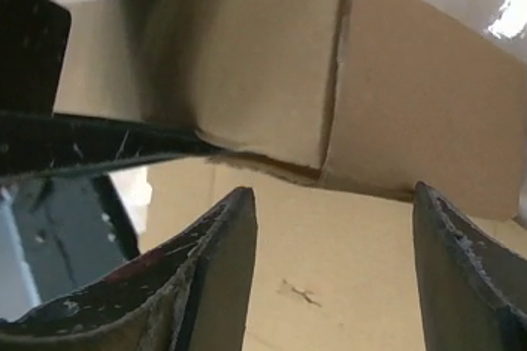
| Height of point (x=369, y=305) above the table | 0 mm |
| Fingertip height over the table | 84 mm |
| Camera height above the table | 195 mm |
